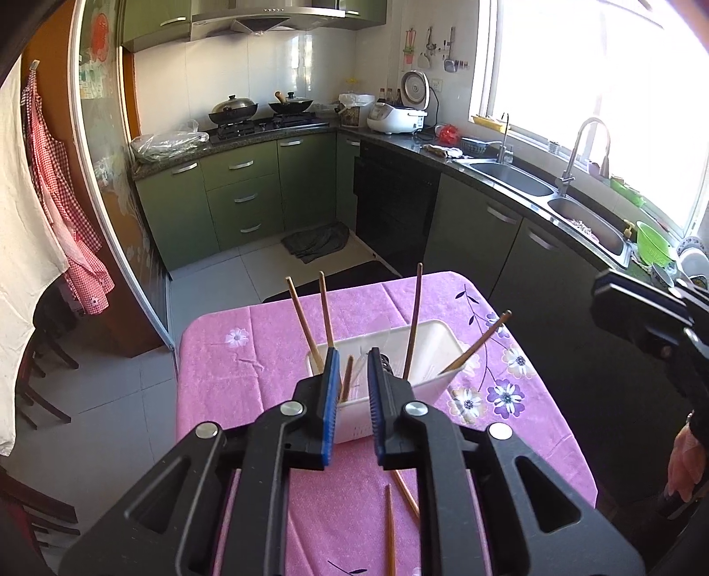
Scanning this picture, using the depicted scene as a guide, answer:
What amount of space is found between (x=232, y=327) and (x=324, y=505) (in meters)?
0.331

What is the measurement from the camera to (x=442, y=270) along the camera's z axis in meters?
1.231

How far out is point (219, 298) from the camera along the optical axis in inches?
58.95

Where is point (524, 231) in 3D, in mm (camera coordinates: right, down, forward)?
(582, -200, 771)

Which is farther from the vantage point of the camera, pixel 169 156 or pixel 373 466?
pixel 169 156

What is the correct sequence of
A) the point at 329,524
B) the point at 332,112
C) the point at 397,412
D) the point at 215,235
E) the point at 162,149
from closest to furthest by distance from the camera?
the point at 397,412
the point at 329,524
the point at 162,149
the point at 215,235
the point at 332,112

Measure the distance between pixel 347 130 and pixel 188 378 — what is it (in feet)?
5.125

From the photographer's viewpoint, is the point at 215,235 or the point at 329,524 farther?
the point at 215,235

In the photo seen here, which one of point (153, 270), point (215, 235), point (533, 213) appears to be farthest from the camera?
point (215, 235)

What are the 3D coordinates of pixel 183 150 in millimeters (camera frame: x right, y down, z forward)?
(-965, -804, 1196)

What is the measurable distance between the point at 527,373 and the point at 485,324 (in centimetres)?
12.8

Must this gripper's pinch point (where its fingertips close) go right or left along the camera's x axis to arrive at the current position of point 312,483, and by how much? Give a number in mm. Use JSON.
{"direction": "left", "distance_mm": 49}

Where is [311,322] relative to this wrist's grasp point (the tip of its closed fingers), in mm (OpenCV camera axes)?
(-70, 21, 339)

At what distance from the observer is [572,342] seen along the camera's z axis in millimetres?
704

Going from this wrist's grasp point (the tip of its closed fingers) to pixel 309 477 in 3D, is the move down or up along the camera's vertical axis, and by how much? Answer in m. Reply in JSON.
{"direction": "down", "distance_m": 0.201}

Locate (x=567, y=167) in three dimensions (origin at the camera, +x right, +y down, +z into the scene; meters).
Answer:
(0.927, -0.526, 0.804)

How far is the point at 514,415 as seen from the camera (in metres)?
0.337

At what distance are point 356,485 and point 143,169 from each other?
167.4 cm

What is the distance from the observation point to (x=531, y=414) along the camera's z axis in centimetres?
33.4

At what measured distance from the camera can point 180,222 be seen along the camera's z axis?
4.521ft

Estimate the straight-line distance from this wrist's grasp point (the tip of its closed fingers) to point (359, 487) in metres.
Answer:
0.255

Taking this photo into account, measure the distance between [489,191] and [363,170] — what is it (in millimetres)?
801

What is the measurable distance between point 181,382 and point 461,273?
1.095 m

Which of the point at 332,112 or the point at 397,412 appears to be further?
the point at 332,112

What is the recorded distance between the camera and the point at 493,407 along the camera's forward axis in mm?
351

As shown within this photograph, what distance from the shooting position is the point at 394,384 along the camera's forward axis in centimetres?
9.2

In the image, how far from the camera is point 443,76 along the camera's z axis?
4.082 ft
